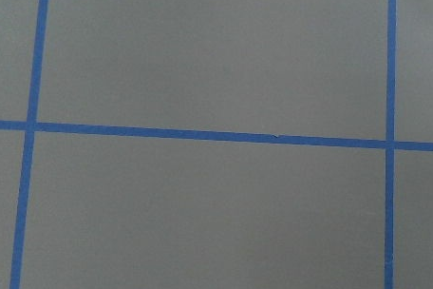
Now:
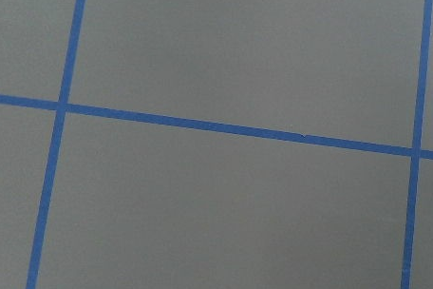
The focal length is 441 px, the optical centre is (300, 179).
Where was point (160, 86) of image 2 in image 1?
[128, 98]
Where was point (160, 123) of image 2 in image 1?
[131, 134]
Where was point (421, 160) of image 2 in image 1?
[395, 151]
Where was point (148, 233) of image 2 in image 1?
[127, 246]
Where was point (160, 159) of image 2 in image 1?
[134, 171]
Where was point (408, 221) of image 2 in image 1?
[388, 214]
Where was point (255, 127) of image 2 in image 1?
[228, 132]
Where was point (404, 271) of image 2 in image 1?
[388, 263]
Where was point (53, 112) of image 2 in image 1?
[22, 132]
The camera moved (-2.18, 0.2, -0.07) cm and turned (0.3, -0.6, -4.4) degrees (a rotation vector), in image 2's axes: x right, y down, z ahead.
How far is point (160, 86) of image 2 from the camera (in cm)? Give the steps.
Match in image 1: (128, 98)
Lens distortion: small
Corrected for the turn = (128, 98) rotated by (-0.3, 0.6, 4.4) degrees = (140, 88)
Disparity in x = 140 − 160 = -20 px
Pixels from centre = 140 − 300 = -160 px
Depth = (focal length × move right − pixels from centre × move ahead) ÷ disparity = (441 × (-2.18) − (-160) × (-0.07)) ÷ (-20) = (-961.38 − 11.2) ÷ (-20) = -972.58 ÷ (-20) = 48.6 cm
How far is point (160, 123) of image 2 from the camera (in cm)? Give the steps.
Match in image 1: (131, 134)
Lens distortion: small
Corrected for the turn = (131, 134) rotated by (-0.3, 0.6, 4.4) degrees = (140, 124)
Disparity in x = 140 − 160 = -20 px
Pixels from centre = 140 − 300 = -160 px
Depth = (focal length × move right − pixels from centre × move ahead) ÷ disparity = (441 × (-2.18) − (-160) × (-0.07)) ÷ (-20) = (-961.38 − 11.2) ÷ (-20) = -972.58 ÷ (-20) = 48.6 cm
